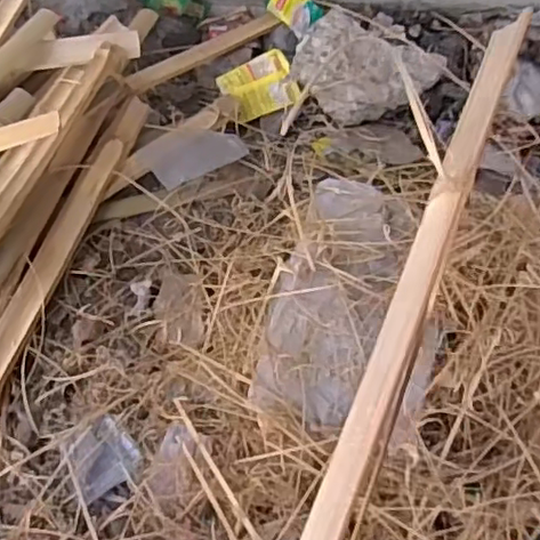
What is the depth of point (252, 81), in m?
1.121
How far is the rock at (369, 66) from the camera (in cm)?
111.3
